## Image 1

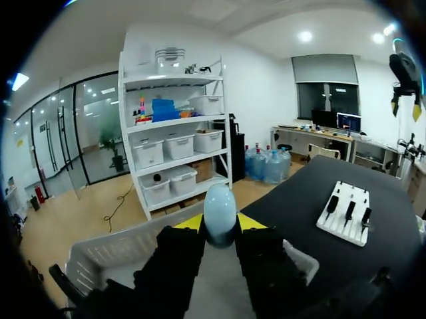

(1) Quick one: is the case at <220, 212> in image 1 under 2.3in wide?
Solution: yes
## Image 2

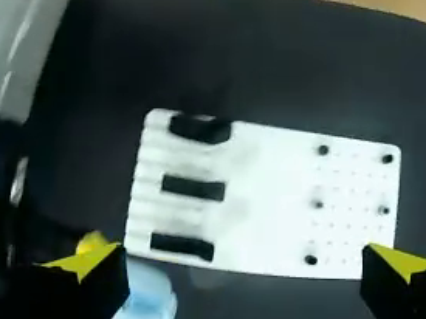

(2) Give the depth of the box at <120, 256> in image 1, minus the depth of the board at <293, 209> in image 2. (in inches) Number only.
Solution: -6.6
